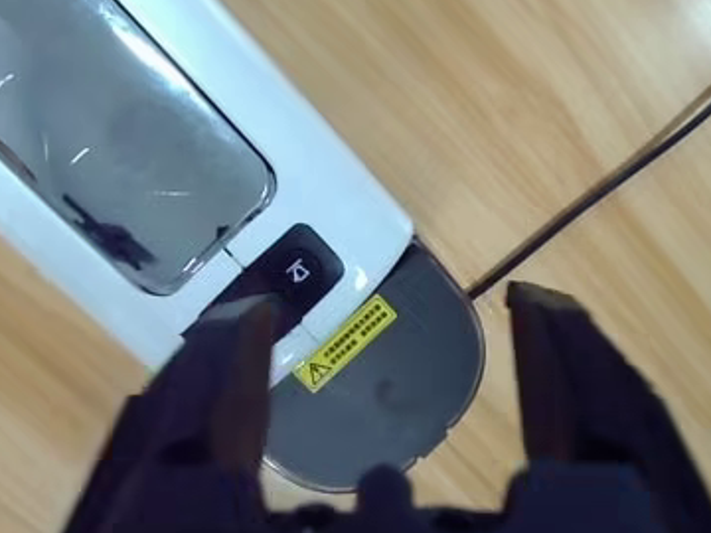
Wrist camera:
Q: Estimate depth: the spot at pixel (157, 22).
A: approximately 16.8 cm
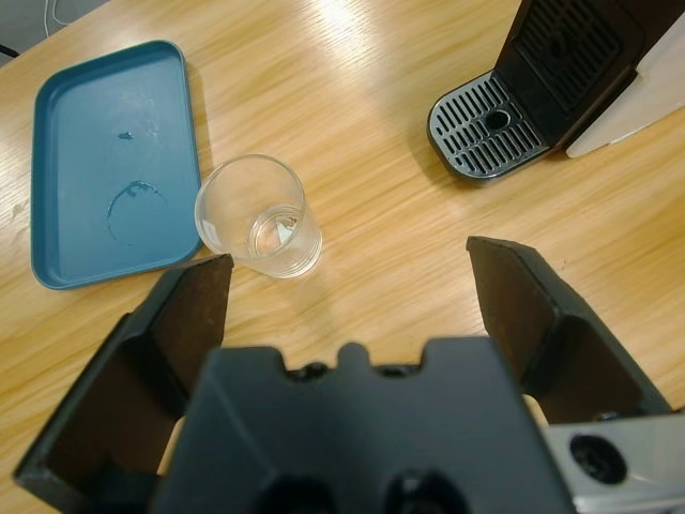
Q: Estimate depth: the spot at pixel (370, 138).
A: approximately 29.2 cm
